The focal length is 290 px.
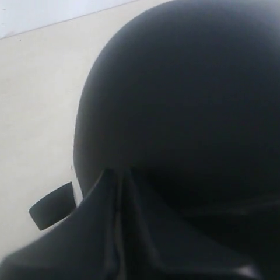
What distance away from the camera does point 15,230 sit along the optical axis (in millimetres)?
398

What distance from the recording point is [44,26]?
590mm

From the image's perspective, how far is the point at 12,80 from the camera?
1.660 ft

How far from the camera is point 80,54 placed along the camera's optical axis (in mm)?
592

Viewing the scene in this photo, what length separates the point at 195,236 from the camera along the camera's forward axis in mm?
72

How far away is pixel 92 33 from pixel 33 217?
418 millimetres

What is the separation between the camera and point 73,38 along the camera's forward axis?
1.987ft

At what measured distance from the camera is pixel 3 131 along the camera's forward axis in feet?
1.499

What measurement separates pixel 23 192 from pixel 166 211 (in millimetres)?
388

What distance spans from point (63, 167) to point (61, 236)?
41.1 cm

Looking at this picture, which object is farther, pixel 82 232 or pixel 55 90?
pixel 55 90

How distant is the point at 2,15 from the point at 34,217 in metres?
0.350

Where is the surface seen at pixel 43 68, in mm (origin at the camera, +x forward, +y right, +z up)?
(542, -186, 137)

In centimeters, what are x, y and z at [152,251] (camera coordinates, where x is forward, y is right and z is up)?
(6.3, 0.2, -2.4)

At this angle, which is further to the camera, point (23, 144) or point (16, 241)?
point (23, 144)

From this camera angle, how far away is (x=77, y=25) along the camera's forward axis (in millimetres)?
628

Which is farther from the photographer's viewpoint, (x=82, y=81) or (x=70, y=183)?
(x=82, y=81)

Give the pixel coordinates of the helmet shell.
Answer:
[197, 105]
